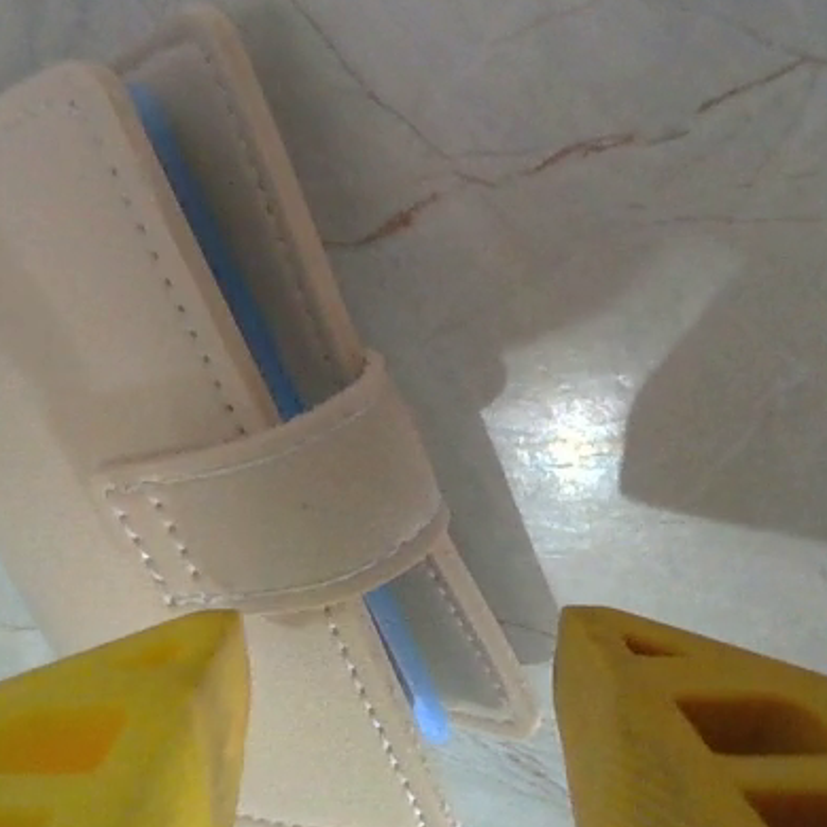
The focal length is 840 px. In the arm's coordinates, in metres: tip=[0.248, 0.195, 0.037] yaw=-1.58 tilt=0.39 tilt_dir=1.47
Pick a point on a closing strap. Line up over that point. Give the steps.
Closing strap: at (300, 516)
Spot straight below the gripper: (434, 588)
Offset right in the picture ≈ -0.010 m
Offset up in the picture ≈ 0.017 m
Picture right, in the arm's axes = (cos(yaw), sin(yaw)) = (cos(-1.58), sin(-1.58)) = (-0.009, -1.000)
Picture up, in the arm's axes = (-sin(yaw), cos(yaw)) = (1.000, -0.009)
Move = offset right · picture right + offset up · picture up = -0.010 · (-0.009, -1.000) + 0.017 · (1.000, -0.009) = (0.017, 0.010) m
New position = tip + move = (0.248, 0.195) + (0.017, 0.010) = (0.265, 0.205) m
Distance to move = √(0.017² + 0.010²) = 0.01972 m
Lined up before the move (within 0.02 m)? 0.01972 < 0.02, so yes
